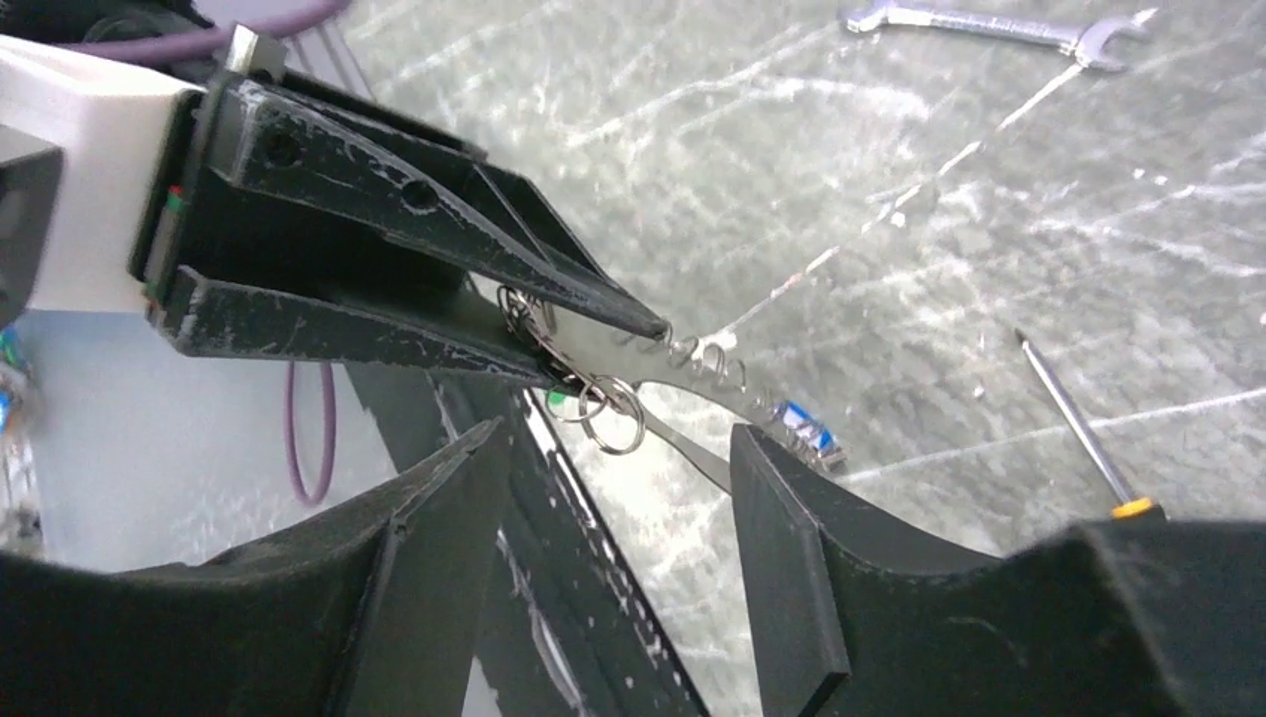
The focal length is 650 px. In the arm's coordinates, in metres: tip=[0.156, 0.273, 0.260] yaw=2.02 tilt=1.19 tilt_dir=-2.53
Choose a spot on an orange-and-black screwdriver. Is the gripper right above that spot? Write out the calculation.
Orange-and-black screwdriver: at (1132, 499)
Going straight down, the gripper lands at: (802, 502)
Error right in the picture ~ 0.159 m
Error up in the picture ~ -0.002 m
Picture right, in the arm's axes = (cos(yaw), sin(yaw)) = (cos(2.02), sin(2.02)) = (-0.434, 0.901)
Picture up, in the arm's axes = (-sin(yaw), cos(yaw)) = (-0.901, -0.434)
Move = error right * picture right + error up * picture up = 0.159 * (-0.434, 0.901) + (-0.002) * (-0.901, -0.434) = (-0.067, 0.144) m
New position = tip + move = (0.156, 0.273) + (-0.067, 0.144) = (0.089, 0.417) m
Length of the move = sqrt((-0.067)**2 + 0.144**2) = 0.159 m
Lined up (within 0.02 m)? 0.159 >= 0.02, so no
